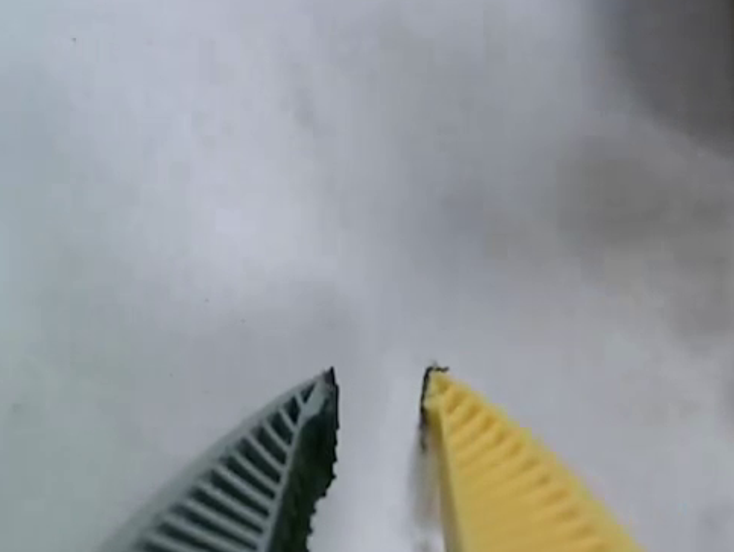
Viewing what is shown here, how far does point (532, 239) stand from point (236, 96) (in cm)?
8.7

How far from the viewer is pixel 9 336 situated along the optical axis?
7.09 inches

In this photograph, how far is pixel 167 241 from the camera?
179 millimetres

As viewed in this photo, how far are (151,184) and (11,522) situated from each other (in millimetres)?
90

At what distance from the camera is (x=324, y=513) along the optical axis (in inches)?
6.25

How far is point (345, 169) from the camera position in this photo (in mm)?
176

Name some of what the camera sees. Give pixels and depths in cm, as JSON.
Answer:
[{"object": "white table", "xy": [205, 145], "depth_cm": 18.4}]

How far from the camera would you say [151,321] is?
6.90 inches

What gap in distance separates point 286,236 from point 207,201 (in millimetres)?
24

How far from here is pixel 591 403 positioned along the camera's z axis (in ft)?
0.509

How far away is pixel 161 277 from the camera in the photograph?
0.177 metres

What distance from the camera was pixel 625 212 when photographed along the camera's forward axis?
16.3cm

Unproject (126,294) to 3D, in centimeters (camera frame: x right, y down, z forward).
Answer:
(-6.1, 0.5, 17.8)

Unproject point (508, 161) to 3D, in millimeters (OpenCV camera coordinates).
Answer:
(35, -28, 170)

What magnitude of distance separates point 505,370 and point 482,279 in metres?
0.023
